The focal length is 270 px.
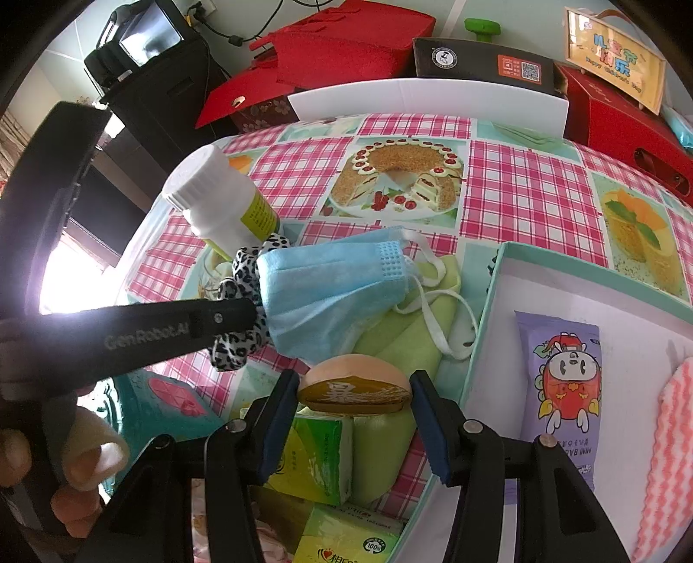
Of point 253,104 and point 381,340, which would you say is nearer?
point 381,340

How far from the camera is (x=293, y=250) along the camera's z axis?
0.13 m

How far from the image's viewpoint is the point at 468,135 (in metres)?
0.21

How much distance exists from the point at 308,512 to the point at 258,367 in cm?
10.3

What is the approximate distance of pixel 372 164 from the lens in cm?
22.6

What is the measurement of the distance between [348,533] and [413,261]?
0.16 metres

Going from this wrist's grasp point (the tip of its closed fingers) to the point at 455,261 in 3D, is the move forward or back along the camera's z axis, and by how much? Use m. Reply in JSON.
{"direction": "forward", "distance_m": 0.033}

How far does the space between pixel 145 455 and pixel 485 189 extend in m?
0.25

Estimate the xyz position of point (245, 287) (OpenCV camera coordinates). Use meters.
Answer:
(-0.063, -0.011, 0.151)

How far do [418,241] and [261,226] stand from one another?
4.50 inches

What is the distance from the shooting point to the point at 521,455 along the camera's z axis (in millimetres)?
61

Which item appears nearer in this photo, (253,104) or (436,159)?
(436,159)

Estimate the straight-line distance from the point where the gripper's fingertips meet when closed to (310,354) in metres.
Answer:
0.03

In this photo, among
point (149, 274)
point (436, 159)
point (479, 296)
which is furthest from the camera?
point (149, 274)

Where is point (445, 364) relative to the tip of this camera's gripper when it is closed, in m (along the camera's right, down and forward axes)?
(0.052, -0.004, 0.011)

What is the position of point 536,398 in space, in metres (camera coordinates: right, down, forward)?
(0.087, 0.044, 0.097)

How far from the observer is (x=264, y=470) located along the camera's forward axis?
0.208 ft

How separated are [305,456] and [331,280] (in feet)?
0.29

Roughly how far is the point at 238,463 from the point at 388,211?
7.49 inches

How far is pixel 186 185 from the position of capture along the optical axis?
5.02 inches

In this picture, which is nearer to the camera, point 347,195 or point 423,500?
point 423,500

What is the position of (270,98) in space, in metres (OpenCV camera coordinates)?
(-0.141, -0.364, 0.347)

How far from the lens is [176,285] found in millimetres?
241

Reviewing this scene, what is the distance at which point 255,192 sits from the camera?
0.17m

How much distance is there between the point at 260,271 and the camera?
0.13 meters

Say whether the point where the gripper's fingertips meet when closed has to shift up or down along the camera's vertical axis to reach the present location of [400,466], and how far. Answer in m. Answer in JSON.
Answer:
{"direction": "down", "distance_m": 0.050}

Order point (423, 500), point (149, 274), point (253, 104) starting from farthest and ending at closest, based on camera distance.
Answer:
point (253, 104), point (149, 274), point (423, 500)
